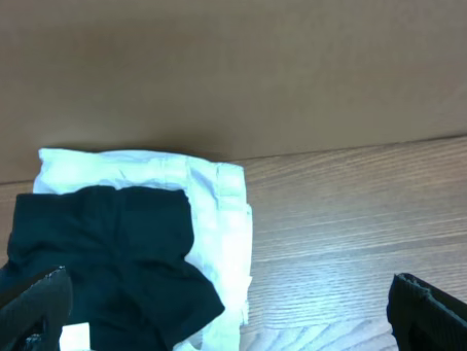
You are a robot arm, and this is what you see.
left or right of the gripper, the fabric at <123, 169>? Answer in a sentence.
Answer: Relative to the gripper, the fabric at <123, 169> is on the left.
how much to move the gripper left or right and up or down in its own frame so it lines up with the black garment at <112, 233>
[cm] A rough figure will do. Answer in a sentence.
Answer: The sideways and vertical offset from the gripper's axis to the black garment at <112, 233> is 13 cm to the left and 16 cm down.
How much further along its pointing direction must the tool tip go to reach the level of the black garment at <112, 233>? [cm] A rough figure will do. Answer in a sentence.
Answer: Moving straight along its axis, the tool tip reaches the level of the black garment at <112, 233> after 23 cm.
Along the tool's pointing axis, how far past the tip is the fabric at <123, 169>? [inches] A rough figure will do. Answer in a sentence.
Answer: For the fingertips to be even with the fabric at <123, 169>, the arm must advance 12 in.
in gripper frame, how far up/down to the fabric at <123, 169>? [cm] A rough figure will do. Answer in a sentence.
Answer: In the gripper frame, the vertical correction needed to align with the fabric at <123, 169> is 11 cm down.
